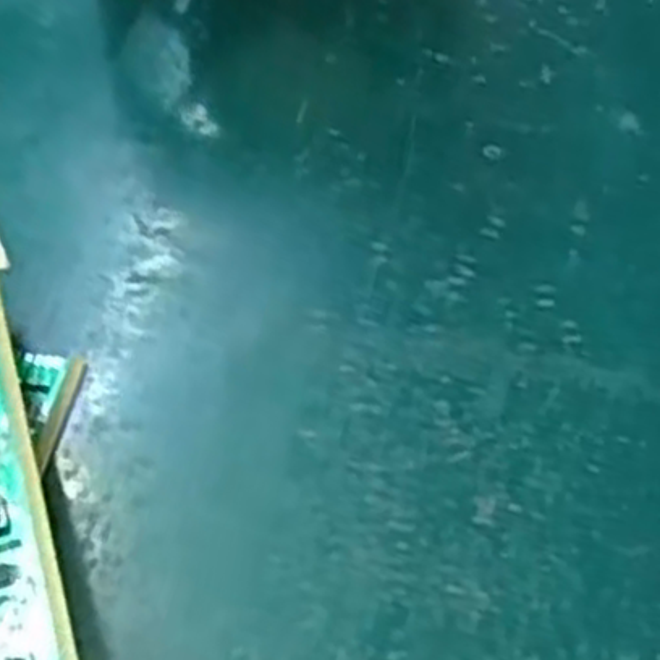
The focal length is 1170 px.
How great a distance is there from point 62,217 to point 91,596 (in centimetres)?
11.6

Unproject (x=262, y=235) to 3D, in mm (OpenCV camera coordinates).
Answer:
(-18, -26, 328)

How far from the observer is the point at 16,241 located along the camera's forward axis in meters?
0.334

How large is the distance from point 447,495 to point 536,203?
9.7cm

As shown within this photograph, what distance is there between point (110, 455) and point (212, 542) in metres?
0.036

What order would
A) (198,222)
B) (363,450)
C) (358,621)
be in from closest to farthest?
(358,621)
(363,450)
(198,222)

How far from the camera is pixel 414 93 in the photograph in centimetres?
36.1

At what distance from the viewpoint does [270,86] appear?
0.367m

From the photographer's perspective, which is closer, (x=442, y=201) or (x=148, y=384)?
(x=148, y=384)

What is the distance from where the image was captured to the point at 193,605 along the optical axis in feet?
0.880

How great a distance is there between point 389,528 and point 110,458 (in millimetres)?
70

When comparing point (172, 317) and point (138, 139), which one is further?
point (138, 139)

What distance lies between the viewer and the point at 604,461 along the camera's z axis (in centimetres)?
28.1

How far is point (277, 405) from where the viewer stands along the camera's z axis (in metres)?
0.296

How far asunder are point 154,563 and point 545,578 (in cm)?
9.0

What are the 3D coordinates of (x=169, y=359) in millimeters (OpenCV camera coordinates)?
(-41, 8, 307)

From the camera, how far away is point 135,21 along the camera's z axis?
1.279ft

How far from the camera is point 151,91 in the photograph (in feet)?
1.210

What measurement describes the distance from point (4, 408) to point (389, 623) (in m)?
0.101

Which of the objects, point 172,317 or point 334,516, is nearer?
point 334,516

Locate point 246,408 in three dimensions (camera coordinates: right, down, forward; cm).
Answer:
(-2.0, 2.0, 29.6)

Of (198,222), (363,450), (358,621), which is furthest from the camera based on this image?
(198,222)

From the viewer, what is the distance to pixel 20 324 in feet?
1.042
